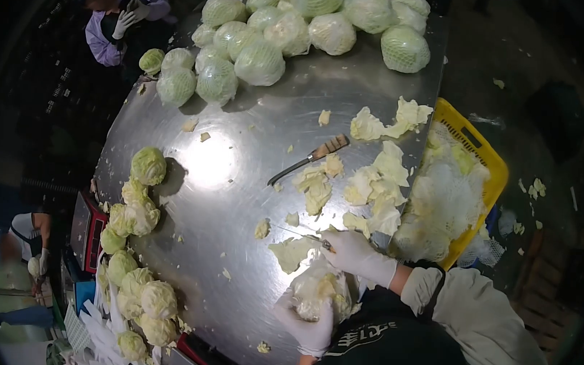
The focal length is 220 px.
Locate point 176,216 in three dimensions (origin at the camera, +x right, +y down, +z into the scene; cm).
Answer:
(-33.1, 9.0, 57.0)

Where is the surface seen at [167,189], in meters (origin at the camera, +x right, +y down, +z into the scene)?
(-0.377, 0.015, 0.599)

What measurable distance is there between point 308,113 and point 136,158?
1.577 feet

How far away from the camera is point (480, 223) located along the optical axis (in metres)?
0.546

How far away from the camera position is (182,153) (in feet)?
2.025

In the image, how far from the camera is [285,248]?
1.540ft

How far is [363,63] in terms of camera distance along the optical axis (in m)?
0.544

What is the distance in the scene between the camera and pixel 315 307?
0.315 metres

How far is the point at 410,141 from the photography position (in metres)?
0.453

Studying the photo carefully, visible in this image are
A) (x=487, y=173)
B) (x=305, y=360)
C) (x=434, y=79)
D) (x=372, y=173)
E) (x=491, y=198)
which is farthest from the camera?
(x=487, y=173)

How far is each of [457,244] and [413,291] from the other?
443 mm

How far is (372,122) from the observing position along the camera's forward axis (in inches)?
18.86

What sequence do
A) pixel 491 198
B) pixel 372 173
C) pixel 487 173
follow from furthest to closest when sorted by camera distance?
pixel 487 173, pixel 491 198, pixel 372 173

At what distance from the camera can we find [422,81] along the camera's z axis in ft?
1.608

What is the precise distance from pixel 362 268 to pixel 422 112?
39.3cm

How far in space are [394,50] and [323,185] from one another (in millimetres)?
363

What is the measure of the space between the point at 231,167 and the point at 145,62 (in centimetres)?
65.6

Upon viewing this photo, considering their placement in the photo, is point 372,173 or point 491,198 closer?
point 372,173

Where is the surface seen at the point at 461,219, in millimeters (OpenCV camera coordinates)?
(514, 103, 526)

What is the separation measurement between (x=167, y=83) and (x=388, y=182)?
0.674 meters

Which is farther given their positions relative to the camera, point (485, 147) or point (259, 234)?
point (485, 147)

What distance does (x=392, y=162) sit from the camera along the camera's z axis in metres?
0.446

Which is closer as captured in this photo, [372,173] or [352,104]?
[372,173]
